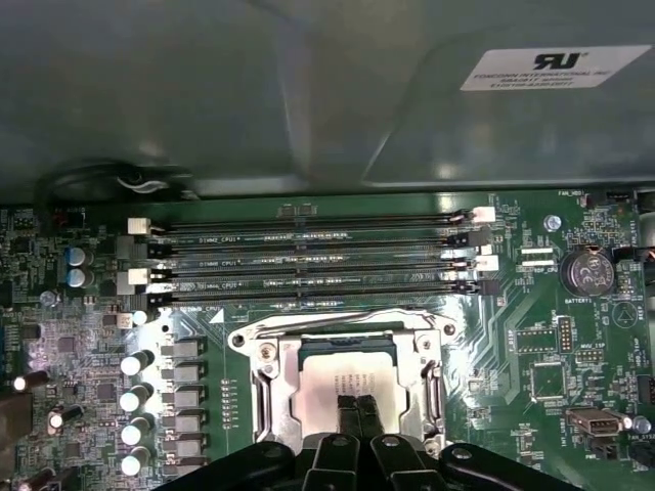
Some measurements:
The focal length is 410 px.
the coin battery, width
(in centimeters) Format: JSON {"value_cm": 2.3}
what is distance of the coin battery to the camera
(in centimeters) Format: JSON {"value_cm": 18.1}
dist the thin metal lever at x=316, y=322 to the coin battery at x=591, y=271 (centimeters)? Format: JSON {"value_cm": 12.6}
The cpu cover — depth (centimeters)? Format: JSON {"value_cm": 17.2}
